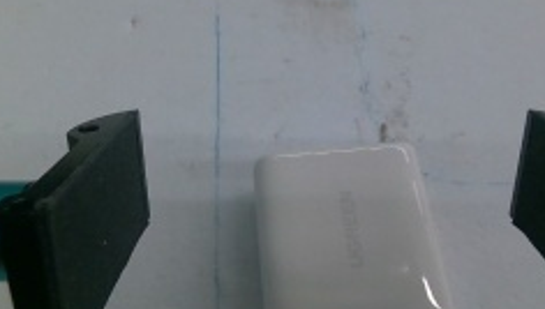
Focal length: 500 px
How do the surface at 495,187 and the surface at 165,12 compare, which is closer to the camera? surface at 495,187
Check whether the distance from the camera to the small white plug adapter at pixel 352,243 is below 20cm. Yep.
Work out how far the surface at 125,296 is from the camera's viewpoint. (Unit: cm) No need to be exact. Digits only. 15
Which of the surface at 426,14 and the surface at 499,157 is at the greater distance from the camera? surface at 426,14
